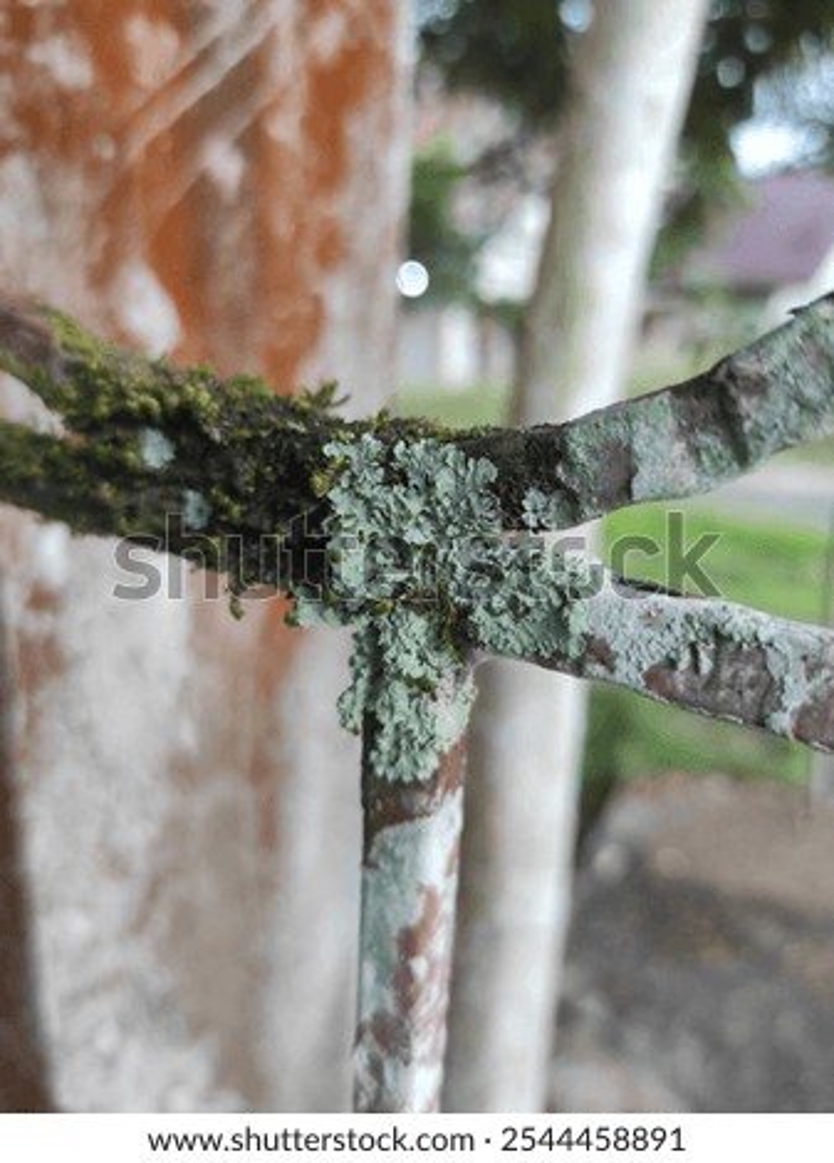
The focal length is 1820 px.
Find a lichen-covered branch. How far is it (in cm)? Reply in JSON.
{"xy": [404, 931], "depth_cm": 34.0}
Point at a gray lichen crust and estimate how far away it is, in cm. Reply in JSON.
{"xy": [429, 592], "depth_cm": 32.7}
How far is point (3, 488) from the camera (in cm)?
39.2
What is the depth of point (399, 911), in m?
0.34
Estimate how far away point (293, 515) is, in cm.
34.1
